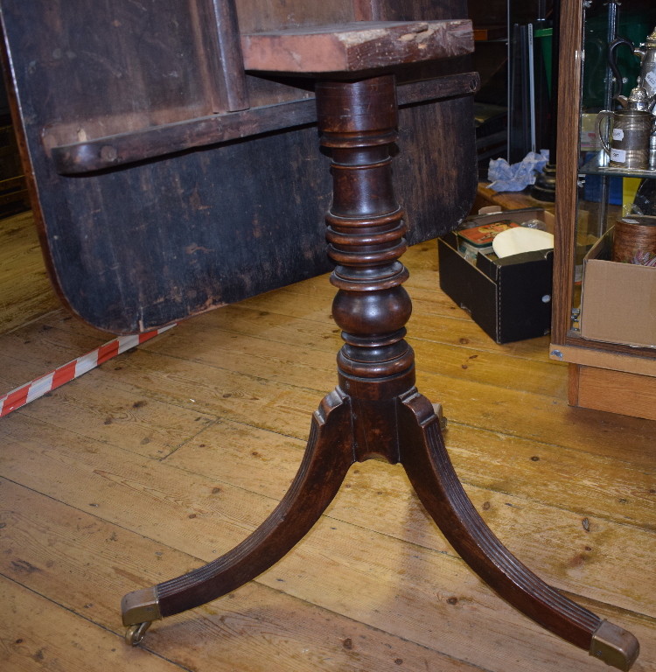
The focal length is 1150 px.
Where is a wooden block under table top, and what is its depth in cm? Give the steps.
Pixel: (355, 45)
Edges: (243, 54), (472, 37)
Size in the image = √((472 - 243)² + (54 - 37)²) = 230 px
True size ≈ 23.2 cm
Depth = focal length · true size / size in the image = 1150 · 23.2 / 230 = 116.0 cm
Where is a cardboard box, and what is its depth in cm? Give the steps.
Pixel: (502, 283)
Edges: (455, 233), (540, 334)
Size in the image = √((540 - 455)² + (334 - 233)²) = 132 px
True size ≈ 25.9 cm
Depth = focal length · true size / size in the image = 1150 · 25.9 / 132 = 225.6 cm
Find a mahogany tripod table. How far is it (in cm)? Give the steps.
Pixel: (371, 366)
Edges: (327, 29), (515, 606)
Size in the image = √((515 - 327)² + (606 - 29)²) = 607 px
True size ≈ 73.4 cm
Depth = focal length · true size / size in the image = 1150 · 73.4 / 607 = 139.1 cm
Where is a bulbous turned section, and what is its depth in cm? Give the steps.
Pixel: (366, 233)
Edges: (355, 83), (376, 395)
Size in the image = √((376 - 355)² + (395 - 83)²) = 313 px
True size ≈ 35.6 cm
Depth = focal length · true size / size in the image = 1150 · 35.6 / 313 = 130.8 cm
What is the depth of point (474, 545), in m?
1.44
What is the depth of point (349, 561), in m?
1.64
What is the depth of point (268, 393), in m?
2.15
